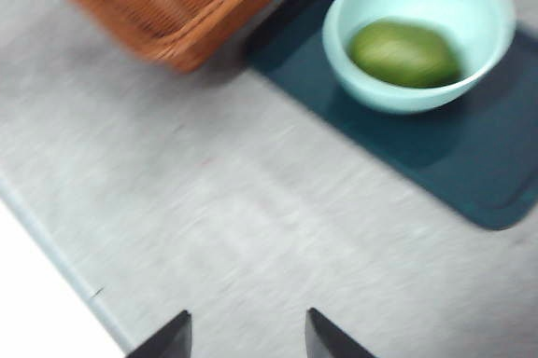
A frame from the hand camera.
Question: To slide the pale teal ceramic bowl at pixel x=478, y=27 to the nearest side edge of the photo, which way should it move, right or left?
Answer: right

Question: Measured horizontally, which side edge of the photo is a longer distance from the avocado: right or left?
Answer: left

